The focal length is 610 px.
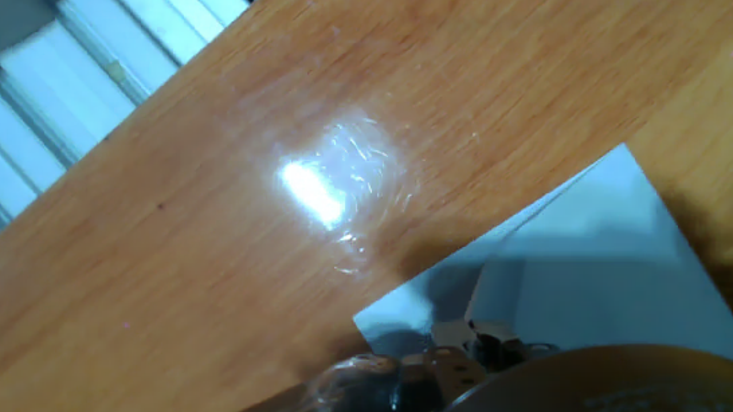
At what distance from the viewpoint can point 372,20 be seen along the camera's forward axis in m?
0.296

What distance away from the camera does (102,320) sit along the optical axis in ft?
0.979

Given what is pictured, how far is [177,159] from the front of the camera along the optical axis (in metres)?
0.297

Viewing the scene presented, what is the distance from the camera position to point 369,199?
29.6 centimetres

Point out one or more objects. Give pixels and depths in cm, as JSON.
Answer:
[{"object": "paper", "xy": [585, 259], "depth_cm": 29.2}]

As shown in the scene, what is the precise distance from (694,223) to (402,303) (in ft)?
0.476

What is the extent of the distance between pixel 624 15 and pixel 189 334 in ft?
0.857

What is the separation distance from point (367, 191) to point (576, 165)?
10.2 centimetres

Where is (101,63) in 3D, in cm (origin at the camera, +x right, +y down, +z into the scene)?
(-13.0, -7.0, 29.9)

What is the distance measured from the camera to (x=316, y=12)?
0.296 m

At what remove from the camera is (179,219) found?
0.976 feet

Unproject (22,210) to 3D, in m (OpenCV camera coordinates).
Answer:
(-0.169, 0.002, 0.298)

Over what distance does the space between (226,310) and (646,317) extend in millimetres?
202

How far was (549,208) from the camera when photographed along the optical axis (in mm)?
293

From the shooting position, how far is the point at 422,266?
0.969ft
